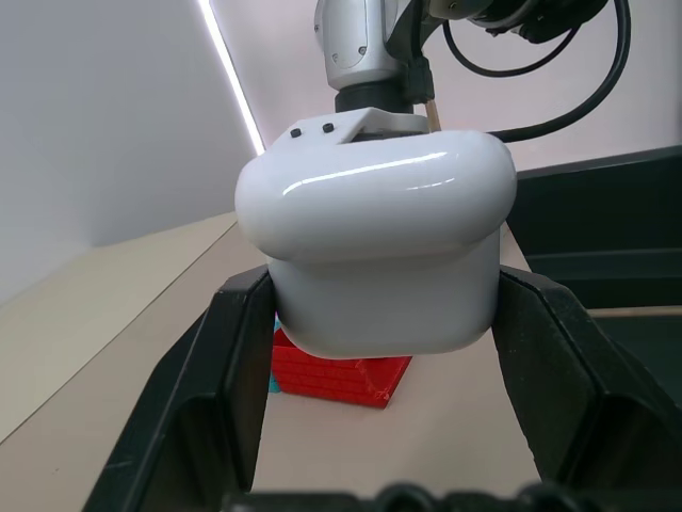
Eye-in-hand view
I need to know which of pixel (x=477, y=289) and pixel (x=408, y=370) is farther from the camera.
pixel (x=408, y=370)

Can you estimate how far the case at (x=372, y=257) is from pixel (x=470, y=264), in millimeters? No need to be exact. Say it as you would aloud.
twenty millimetres

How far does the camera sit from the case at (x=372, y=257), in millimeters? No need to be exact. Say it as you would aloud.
seventy-nine millimetres

